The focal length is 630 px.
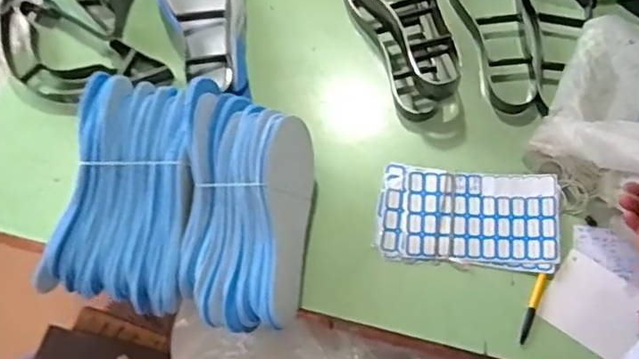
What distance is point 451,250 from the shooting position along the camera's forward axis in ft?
2.612

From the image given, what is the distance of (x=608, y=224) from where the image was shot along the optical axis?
2.556 feet

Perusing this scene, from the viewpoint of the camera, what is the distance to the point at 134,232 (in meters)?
0.791

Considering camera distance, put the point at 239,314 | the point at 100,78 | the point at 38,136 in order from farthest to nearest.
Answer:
the point at 38,136 → the point at 100,78 → the point at 239,314

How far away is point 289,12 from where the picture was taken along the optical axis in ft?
3.061

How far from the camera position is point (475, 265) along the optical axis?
0.789 meters

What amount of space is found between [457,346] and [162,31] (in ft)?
1.969

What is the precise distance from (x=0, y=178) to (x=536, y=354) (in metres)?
0.726

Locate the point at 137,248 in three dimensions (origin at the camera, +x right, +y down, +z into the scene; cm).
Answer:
(-21.0, 8.4, 78.9)

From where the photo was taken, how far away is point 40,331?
1.522 meters

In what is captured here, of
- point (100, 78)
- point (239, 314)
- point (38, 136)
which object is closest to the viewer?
point (239, 314)

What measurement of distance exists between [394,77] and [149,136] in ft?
1.078

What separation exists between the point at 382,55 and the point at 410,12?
7.6 centimetres

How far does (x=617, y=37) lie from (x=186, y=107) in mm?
558

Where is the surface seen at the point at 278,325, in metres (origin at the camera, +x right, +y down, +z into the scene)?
(-0.046, 0.171, 0.745)

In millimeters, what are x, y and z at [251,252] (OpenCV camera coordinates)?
(-77, 87, 765)

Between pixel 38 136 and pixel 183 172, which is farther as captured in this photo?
pixel 38 136

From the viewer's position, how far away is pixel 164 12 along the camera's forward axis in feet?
3.079

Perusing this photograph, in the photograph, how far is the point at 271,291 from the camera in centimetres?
74.8

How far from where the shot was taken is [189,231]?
784mm

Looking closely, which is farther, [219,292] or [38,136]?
[38,136]

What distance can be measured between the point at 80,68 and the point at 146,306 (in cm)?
35.9

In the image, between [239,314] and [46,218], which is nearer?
[239,314]
